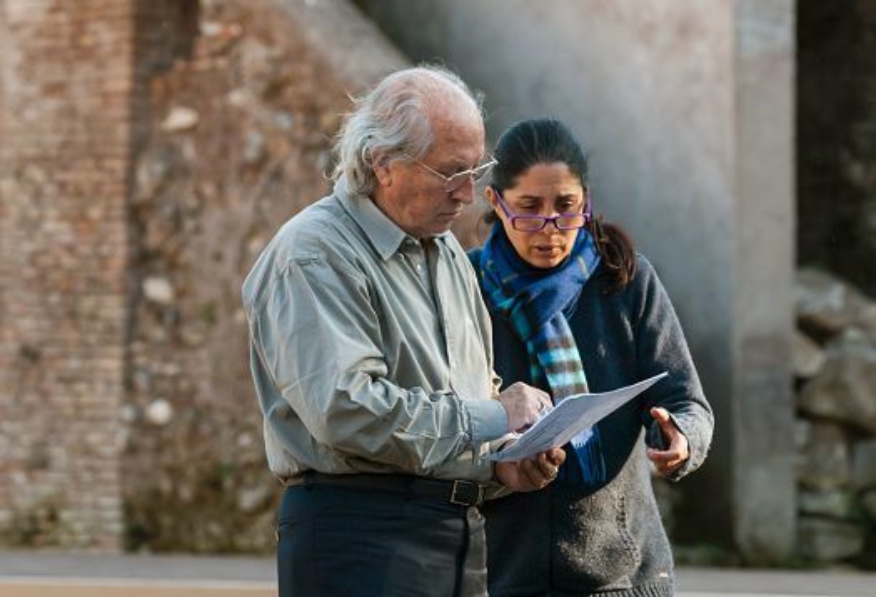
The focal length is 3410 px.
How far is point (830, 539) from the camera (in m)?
14.62
